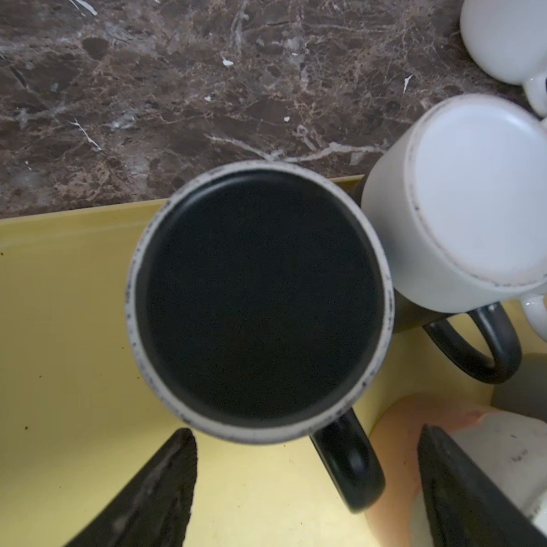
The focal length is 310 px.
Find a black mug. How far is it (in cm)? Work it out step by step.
Position in the image: (259, 303)
Edges: (127, 326), (388, 340)
Size in pixels = sqrt((388 - 127)**2 + (340 - 326)**2) = 261 px
Real size ~ 7.5 cm
Distance = focal length * real size / size in pixels = 310 * 7.5 / 261 = 8.9 cm
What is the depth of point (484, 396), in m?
0.197
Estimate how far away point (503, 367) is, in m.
0.143
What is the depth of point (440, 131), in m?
0.104
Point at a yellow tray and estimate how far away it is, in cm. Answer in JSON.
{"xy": [15, 332], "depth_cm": 16.2}
